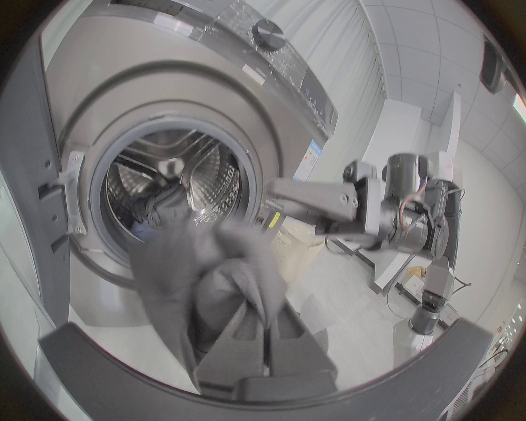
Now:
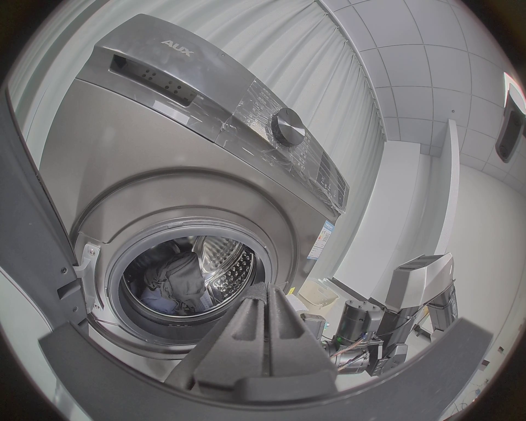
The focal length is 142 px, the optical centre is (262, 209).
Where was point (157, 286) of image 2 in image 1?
[145, 218]
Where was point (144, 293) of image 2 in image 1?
[132, 227]
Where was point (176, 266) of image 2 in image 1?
[163, 197]
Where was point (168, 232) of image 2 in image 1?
[150, 124]
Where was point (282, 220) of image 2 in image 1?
[265, 126]
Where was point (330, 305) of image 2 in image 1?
[319, 247]
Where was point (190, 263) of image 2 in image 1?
[177, 194]
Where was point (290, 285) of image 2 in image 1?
[275, 209]
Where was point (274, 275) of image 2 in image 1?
[259, 192]
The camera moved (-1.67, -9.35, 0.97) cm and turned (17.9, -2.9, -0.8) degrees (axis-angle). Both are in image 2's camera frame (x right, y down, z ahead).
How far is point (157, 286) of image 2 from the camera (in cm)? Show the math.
Match in image 1: (145, 218)
Lens distortion: too large to triangulate
Depth ≈ 30.5 cm
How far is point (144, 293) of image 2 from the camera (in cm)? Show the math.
Match in image 1: (132, 227)
Lens distortion: too large to triangulate
Depth ≈ 27.9 cm
